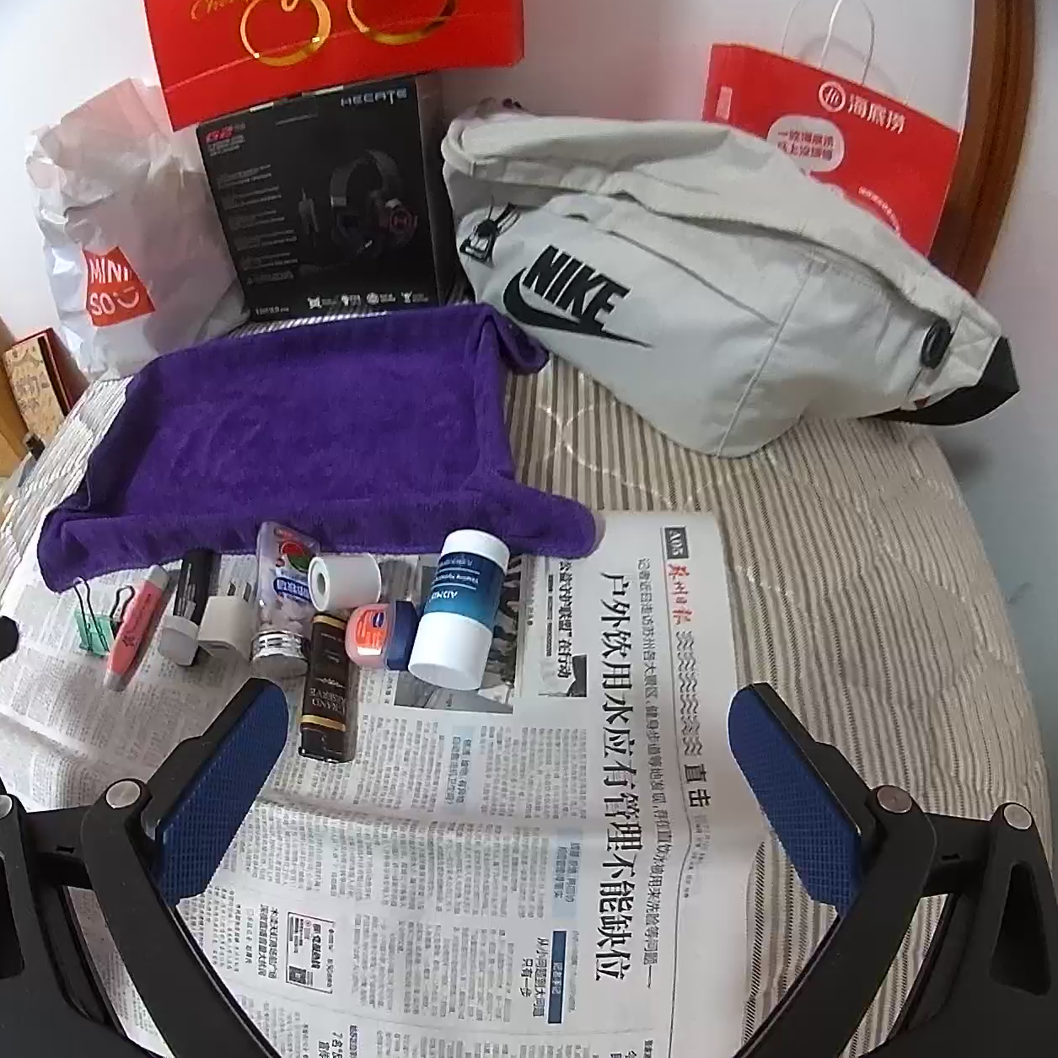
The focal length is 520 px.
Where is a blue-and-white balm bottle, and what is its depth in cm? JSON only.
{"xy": [453, 637], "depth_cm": 23.5}
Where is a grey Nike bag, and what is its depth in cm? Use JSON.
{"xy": [725, 291], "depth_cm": 25.4}
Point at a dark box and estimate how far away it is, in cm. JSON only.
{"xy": [327, 185], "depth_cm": 35.3}
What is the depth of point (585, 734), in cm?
23.5
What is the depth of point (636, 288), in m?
0.295
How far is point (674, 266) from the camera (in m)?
0.274
